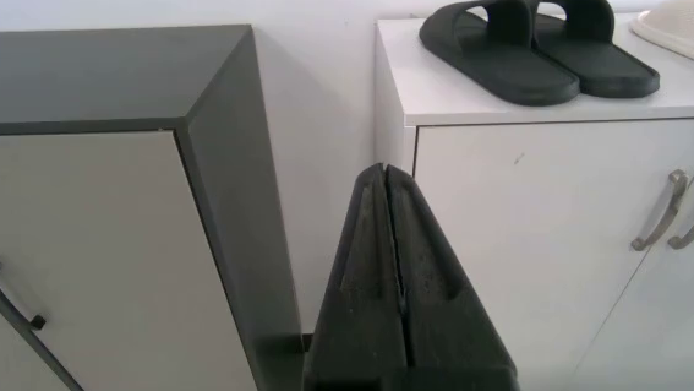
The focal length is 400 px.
Which of these two is further from the camera: point (209, 334), point (302, 109)?
Answer: point (302, 109)
Need depth of point (20, 359) from the camera. Report lengths in millimetres.
Answer: 377
What's the camera depth reading for point (468, 250) in millimetres?
Answer: 290
In this picture, how far from the camera is point (25, 348) in millimetres?
Answer: 365
